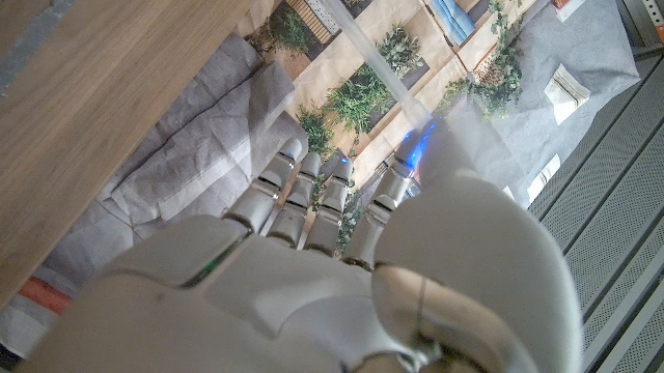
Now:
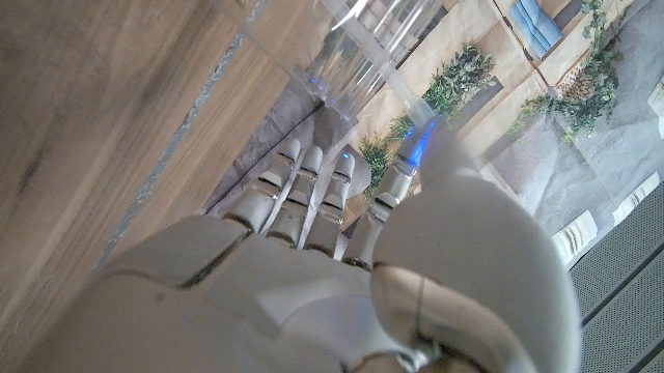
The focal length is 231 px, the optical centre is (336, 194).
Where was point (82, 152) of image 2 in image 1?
out of view
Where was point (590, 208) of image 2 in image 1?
[509, 184]
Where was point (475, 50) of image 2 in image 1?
[404, 32]
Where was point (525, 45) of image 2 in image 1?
[445, 32]
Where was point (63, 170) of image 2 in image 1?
out of view
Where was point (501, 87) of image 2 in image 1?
[428, 68]
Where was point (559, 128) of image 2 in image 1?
[478, 109]
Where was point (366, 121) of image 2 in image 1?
[303, 88]
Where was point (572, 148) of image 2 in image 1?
[490, 128]
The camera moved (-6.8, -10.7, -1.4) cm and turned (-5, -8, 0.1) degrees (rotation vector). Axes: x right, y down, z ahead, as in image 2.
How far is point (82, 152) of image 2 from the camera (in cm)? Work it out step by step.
Match in image 1: out of view, so can't triangulate
Depth by eye ≈ 15.8 cm
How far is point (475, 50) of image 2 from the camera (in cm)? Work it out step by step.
Match in image 1: (404, 32)
Lens distortion: small, but non-square pixels can throw off triangulation
Depth by eye ≈ 48.2 cm
